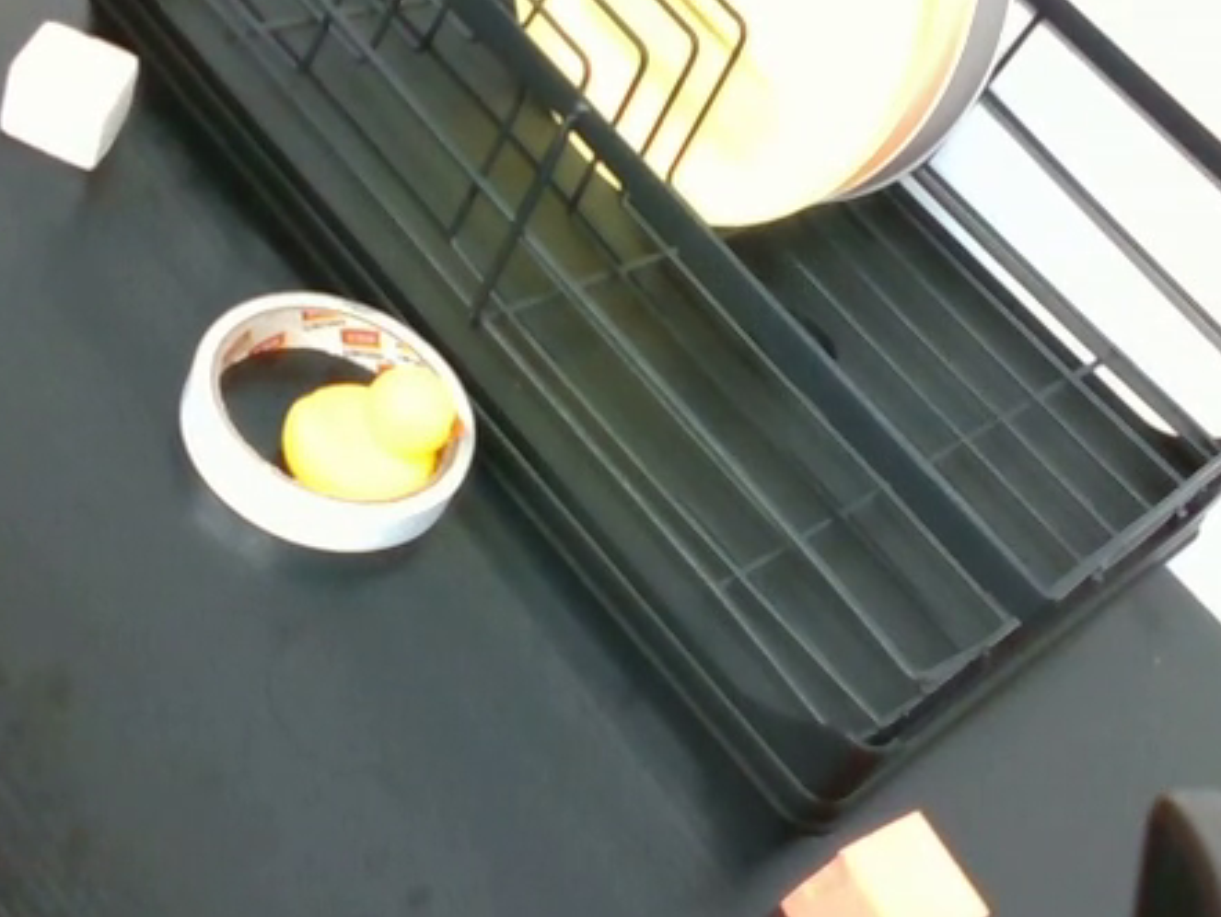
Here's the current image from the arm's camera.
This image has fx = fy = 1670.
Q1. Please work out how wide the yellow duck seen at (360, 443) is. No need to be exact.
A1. 54 millimetres

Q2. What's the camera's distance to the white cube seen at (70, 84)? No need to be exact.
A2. 561 millimetres

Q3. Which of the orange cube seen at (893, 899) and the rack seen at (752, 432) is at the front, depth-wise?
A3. The orange cube

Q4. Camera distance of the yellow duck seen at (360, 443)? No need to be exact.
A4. 523 millimetres

